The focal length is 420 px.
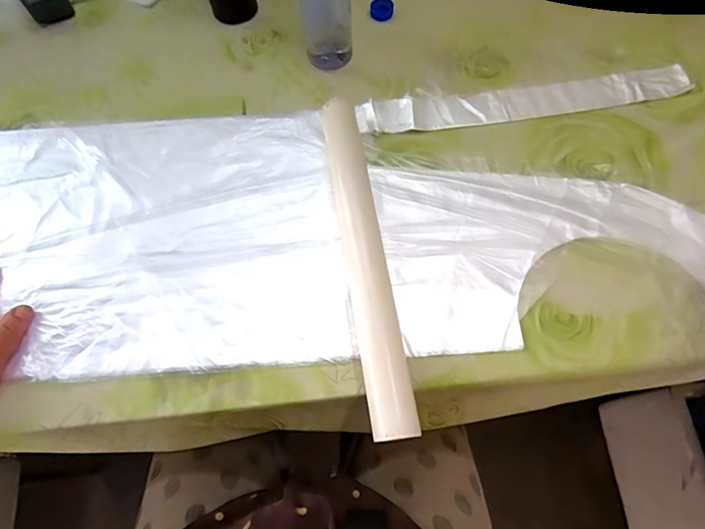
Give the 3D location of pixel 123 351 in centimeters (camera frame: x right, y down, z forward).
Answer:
(-22.1, 8.4, 40.5)

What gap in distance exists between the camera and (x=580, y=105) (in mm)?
509

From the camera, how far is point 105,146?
50.7 centimetres

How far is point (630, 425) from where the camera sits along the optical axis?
2.737 ft

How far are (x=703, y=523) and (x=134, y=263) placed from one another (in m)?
0.908

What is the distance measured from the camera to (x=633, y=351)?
1.275ft

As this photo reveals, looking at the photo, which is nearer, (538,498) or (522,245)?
(522,245)

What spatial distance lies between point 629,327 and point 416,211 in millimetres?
229

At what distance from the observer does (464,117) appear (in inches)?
20.01

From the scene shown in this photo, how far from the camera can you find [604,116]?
1.649ft

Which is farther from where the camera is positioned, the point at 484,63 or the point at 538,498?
the point at 538,498

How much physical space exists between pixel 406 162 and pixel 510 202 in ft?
0.405

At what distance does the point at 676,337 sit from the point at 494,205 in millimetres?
206

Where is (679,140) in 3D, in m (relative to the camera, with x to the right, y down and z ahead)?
(0.365, -0.138, 0.481)

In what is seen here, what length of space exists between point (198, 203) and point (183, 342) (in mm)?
155

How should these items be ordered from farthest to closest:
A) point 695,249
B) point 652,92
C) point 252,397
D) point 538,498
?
point 538,498 > point 652,92 > point 695,249 > point 252,397

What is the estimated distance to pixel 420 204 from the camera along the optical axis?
1.524ft

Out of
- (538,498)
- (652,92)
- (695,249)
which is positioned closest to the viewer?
(695,249)

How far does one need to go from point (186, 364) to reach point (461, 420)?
0.948ft

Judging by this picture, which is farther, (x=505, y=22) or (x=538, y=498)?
(x=538, y=498)

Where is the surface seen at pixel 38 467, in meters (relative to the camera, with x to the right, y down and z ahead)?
(-0.555, 0.358, 0.739)

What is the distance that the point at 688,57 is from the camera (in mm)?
532

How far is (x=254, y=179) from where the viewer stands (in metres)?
0.482
